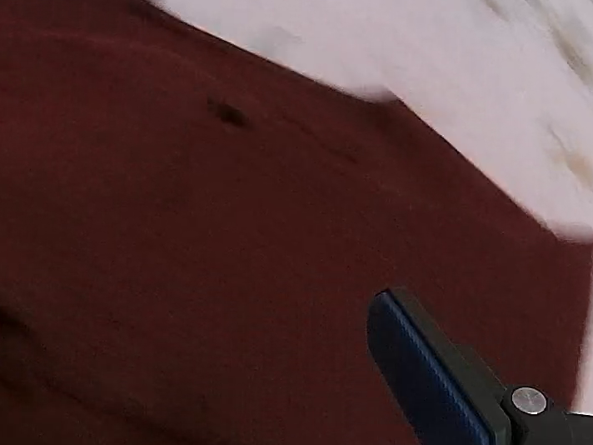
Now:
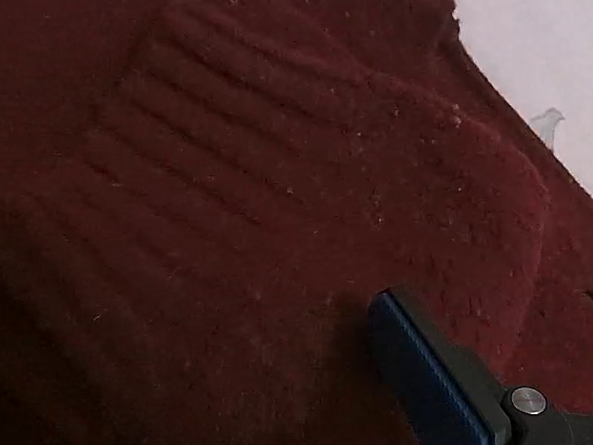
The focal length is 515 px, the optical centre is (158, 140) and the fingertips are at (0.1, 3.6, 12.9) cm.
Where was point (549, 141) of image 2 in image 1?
[270, 52]
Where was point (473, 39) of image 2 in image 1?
out of view
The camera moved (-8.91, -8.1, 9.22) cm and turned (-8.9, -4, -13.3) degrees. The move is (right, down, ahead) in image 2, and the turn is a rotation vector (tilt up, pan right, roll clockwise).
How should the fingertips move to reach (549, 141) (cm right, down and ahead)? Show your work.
Match in image 1: (270, 52)
Lens distortion: too large to triangulate
Estimated depth ≈ 20.2 cm
Right of the camera ≈ 19.5 cm
Down from the camera ≈ 0.0 cm
Offset = (right, down, depth) - fingertips = (19.5, 0.0, 20.2) - (0.1, 3.6, 12.9) = (19.4, -3.6, 7.3) cm
Between the fingers? no
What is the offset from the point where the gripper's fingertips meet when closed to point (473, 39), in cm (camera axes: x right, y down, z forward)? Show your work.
Match in image 1: out of view, so can't triangulate
Estimated depth ≈ 21.3 cm
Right of the camera ≈ 15.4 cm
Down from the camera ≈ -4.9 cm
Offset = (right, down, depth) - fingertips = (15.4, -4.9, 21.3) - (0.1, 3.6, 12.9) = (15.3, -8.5, 8.4) cm
Between the fingers? no
